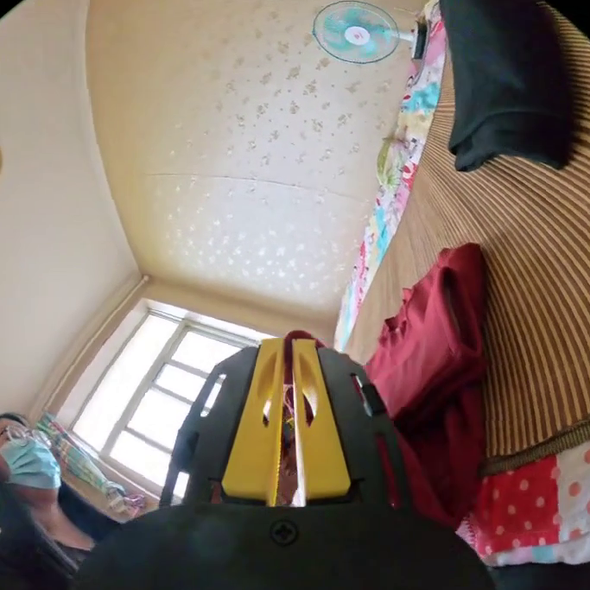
3D dist the spot at (268, 258) to the spot at (262, 193): 0.62 m
3D dist the spot at (115, 409) to the spot at (182, 236): 2.13 m
the spot at (182, 236) depth: 2.33 m
deeper object, the spot at (79, 275) vs the spot at (124, 230): the spot at (124, 230)
the spot at (115, 409) depth value: 2.09 m
the spot at (268, 258) depth: 2.25 m
the spot at (262, 193) distance from viewpoint: 1.85 m
